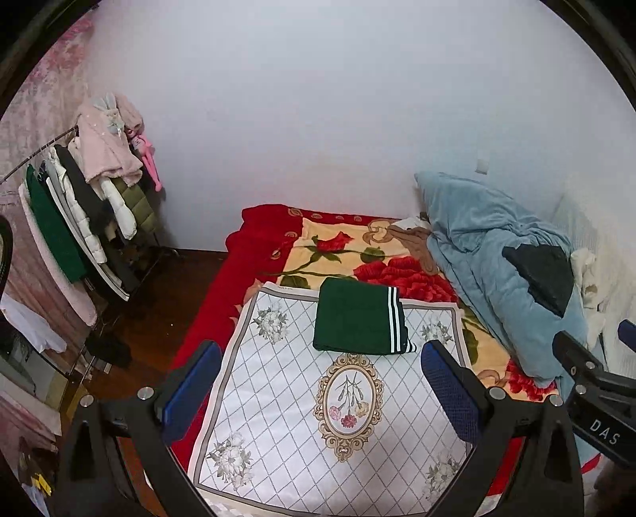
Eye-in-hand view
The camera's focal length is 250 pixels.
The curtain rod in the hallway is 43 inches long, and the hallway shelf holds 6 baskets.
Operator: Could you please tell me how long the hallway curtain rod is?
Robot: The hallway curtain rod is 43 inches long.
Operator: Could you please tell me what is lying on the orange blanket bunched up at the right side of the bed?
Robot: The blanket is light blue; a dark folded cloth lies on it.
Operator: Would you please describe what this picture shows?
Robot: A bedroom corner seen past dark gripper jaws, with a folded green striped garment on a patterned white cloth on a bed, a bunched blue blanket, and a rack of hanging clothes.
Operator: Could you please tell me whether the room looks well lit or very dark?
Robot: The room looks well lit, with the pale wall clearly visible.
Operator: Please report the distance between the lens and the white mat at (278, 398).
Robot: Around 63.6 centimetres
